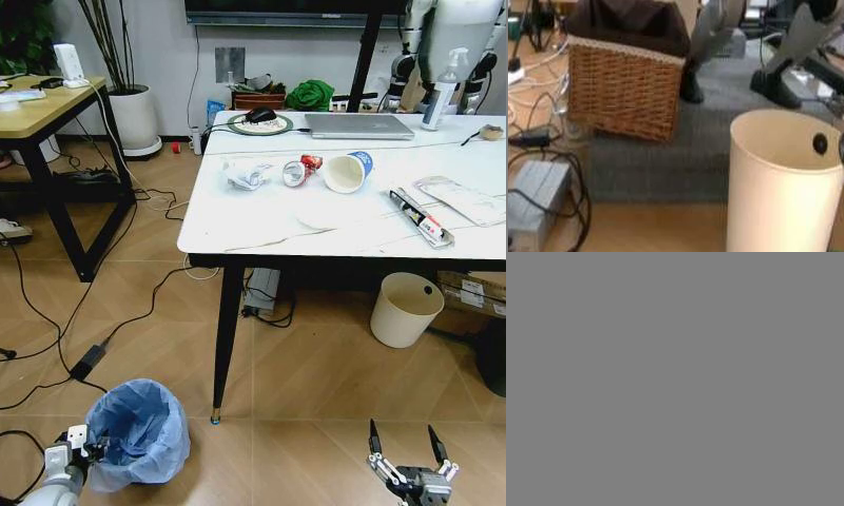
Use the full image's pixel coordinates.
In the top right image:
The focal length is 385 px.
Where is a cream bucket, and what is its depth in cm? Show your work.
Location: (780, 203)
Edges: (728, 206), (837, 211)
Apparent span = sqrt((837 - 728)^2 + (211 - 206)^2) = 109 px
Real span: about 19.8 cm
Distance = focal length * real span / apparent span = 385 * 19.8 / 109 = 69.9 cm
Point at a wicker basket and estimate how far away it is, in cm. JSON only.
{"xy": [624, 77], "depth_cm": 101.2}
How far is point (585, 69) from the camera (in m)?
1.010
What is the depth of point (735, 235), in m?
0.777
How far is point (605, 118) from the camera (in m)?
1.052
